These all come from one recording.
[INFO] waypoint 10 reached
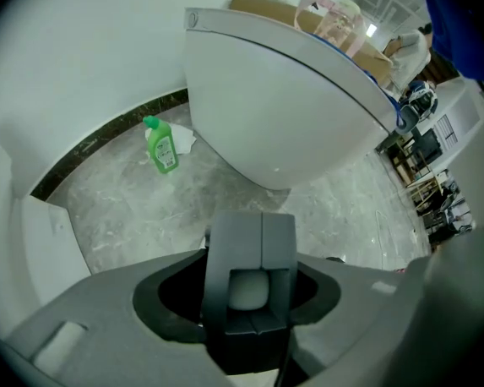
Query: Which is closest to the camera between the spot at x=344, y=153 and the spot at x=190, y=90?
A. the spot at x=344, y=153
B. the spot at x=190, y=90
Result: A
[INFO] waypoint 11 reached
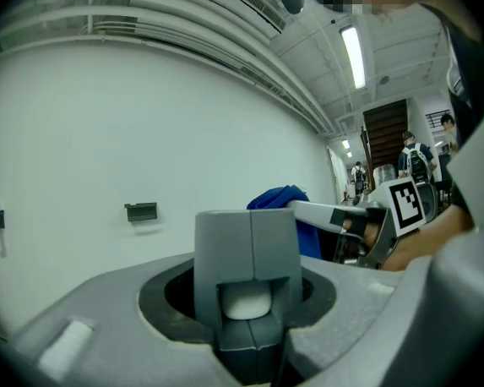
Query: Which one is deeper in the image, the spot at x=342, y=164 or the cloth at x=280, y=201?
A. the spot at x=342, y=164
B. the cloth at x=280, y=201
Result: A
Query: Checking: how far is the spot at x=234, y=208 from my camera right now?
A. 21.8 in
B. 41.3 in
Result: B
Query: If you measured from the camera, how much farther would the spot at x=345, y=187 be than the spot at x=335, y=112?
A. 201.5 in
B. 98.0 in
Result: B
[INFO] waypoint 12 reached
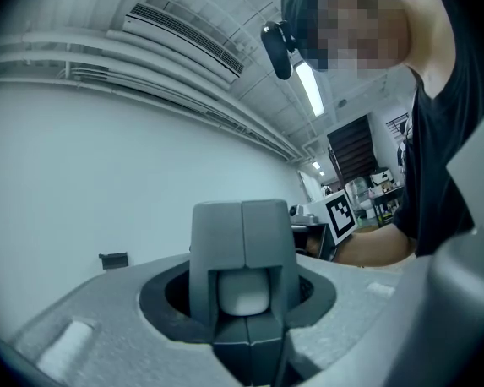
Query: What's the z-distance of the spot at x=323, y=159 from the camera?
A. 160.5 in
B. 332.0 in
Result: A
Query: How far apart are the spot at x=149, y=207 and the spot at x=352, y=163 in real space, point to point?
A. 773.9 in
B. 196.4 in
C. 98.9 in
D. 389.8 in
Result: B
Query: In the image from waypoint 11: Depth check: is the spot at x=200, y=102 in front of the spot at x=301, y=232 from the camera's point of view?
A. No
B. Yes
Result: A
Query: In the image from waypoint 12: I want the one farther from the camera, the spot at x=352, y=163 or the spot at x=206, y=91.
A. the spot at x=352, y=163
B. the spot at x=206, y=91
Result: A
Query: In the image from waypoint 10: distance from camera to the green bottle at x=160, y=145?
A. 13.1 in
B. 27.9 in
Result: A
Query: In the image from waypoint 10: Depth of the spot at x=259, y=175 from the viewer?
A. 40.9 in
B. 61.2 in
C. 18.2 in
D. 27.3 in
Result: C
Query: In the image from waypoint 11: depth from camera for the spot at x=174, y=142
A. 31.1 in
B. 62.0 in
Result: A
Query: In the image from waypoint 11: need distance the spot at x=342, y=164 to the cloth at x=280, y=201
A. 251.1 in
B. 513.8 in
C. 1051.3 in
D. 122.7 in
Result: A
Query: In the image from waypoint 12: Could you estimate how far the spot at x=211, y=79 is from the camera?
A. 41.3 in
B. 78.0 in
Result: A
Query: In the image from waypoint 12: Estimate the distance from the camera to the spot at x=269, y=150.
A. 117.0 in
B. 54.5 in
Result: A
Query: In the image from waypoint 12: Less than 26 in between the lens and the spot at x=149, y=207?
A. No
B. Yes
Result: A
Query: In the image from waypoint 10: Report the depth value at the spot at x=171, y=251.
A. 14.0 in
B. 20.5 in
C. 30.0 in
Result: A
